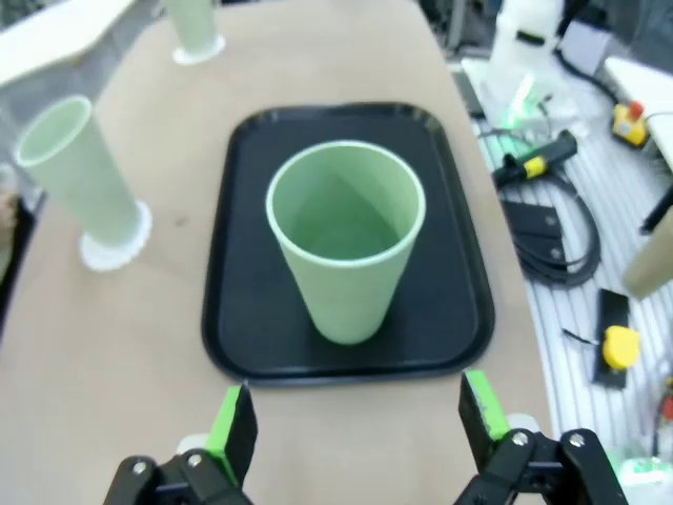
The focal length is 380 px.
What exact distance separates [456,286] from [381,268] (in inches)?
7.28

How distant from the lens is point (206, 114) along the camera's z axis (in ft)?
1.61

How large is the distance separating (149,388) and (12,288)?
397 mm

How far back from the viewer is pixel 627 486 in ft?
1.00

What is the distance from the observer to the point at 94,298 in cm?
35.4

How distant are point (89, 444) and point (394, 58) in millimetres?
646

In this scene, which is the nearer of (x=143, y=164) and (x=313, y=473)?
(x=313, y=473)

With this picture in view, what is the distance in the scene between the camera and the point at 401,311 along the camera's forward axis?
340 mm

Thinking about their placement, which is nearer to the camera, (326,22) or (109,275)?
(109,275)

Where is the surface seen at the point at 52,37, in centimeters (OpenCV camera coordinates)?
(-87.2, -67.5, 78.5)

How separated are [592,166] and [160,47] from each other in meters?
0.88

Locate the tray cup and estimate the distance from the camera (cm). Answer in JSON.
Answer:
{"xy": [346, 237], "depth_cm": 30.1}

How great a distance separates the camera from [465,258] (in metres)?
0.36

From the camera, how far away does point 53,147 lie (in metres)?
0.30

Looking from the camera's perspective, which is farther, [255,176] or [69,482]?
[255,176]

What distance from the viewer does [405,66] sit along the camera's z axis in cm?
53.2

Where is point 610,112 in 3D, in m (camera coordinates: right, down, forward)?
(0.665, -0.355, 0.712)

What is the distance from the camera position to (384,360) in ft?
1.04
